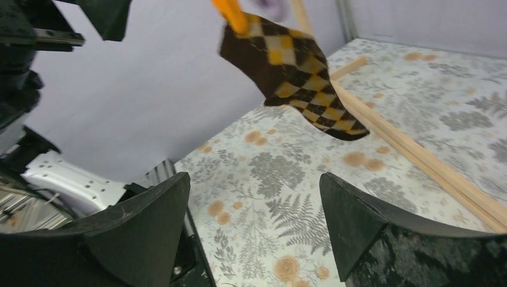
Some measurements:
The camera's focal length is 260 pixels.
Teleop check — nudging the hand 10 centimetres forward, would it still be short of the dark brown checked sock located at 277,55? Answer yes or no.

yes

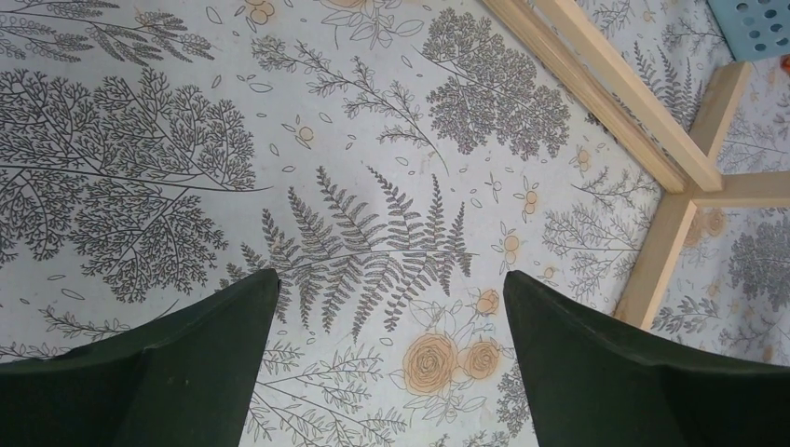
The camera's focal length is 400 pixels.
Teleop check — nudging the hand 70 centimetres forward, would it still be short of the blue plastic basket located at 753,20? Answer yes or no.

no

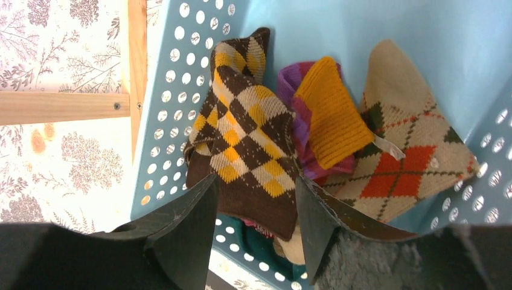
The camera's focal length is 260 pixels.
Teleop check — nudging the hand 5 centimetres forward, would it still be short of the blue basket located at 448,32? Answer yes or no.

yes

